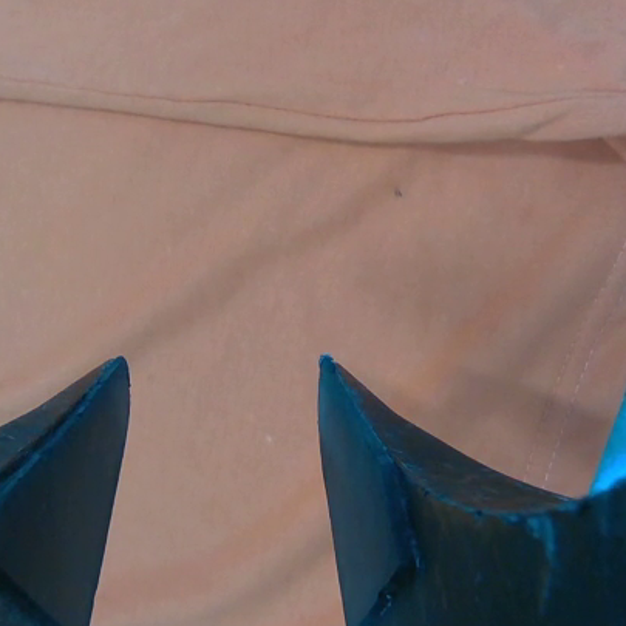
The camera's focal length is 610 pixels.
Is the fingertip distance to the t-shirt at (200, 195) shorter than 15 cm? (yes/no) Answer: Yes.
